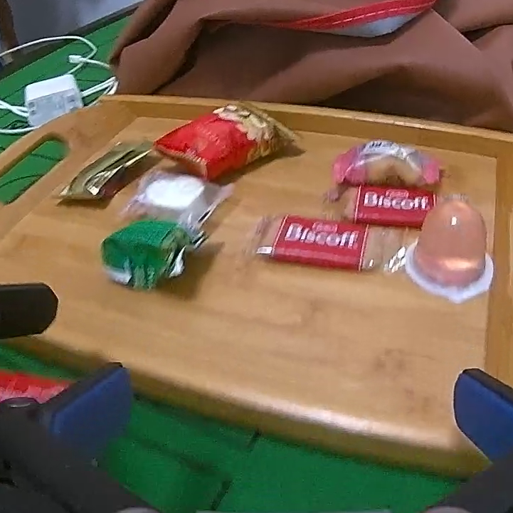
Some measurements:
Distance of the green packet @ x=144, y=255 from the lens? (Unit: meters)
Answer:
approximately 0.254 m
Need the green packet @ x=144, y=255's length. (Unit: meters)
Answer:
approximately 0.049 m
